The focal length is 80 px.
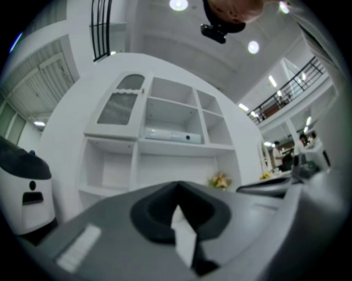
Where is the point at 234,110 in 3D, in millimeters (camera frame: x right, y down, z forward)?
(1238, -644, 1495)

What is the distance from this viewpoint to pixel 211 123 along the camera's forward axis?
0.804 meters

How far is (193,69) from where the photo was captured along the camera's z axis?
3878mm

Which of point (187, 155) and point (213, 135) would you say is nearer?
point (187, 155)

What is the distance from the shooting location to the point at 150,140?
0.393 metres

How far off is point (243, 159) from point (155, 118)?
1210 millimetres

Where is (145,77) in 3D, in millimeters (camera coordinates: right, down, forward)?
(-257, -533, 567)

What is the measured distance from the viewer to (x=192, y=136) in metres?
0.474

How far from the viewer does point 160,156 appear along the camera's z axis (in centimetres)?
61.4

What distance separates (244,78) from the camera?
11.674 ft

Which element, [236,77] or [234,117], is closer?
[234,117]

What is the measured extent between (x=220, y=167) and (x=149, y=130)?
688mm

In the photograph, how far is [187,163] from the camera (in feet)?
2.165

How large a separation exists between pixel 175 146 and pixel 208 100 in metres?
0.755

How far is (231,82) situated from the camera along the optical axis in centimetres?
445.7

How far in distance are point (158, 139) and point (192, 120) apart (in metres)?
0.393

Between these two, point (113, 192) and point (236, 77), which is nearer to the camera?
point (113, 192)
